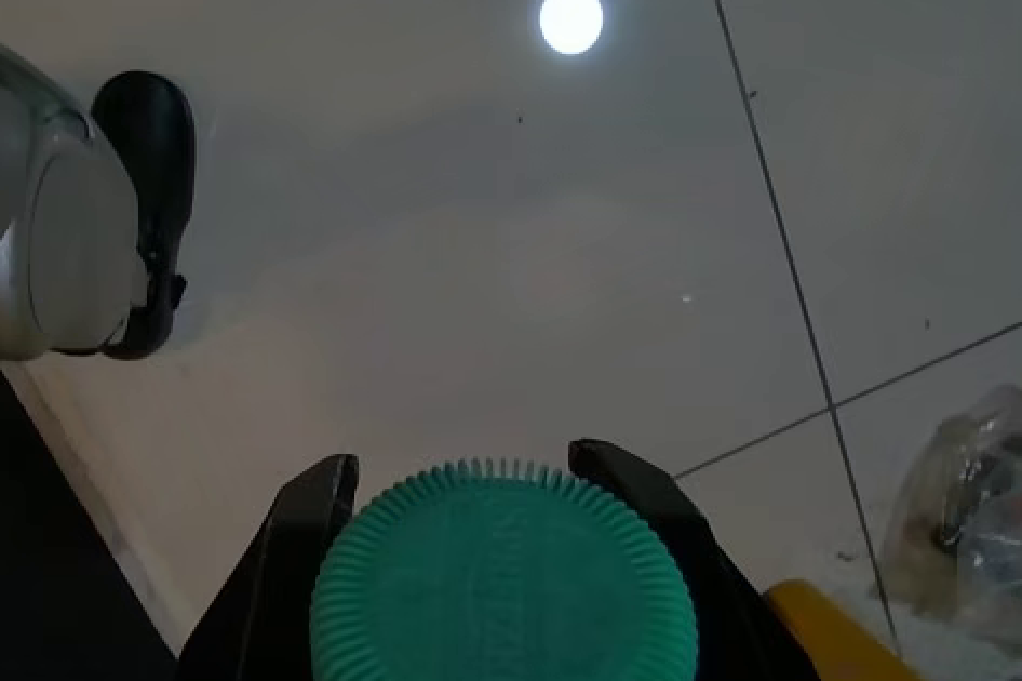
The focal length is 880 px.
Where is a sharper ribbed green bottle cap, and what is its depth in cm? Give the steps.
Pixel: (506, 623)
Endpoints: (314, 657), (694, 657)
Span in pixels = 694 − 314 = 380 px
Real span ≈ 2.9 cm
Depth = focal length × real span ÷ span in pixels = 880 × 2.9 ÷ 380 = 6.7 cm
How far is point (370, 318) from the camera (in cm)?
63.6
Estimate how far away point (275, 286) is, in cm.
62.4
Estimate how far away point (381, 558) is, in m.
0.070
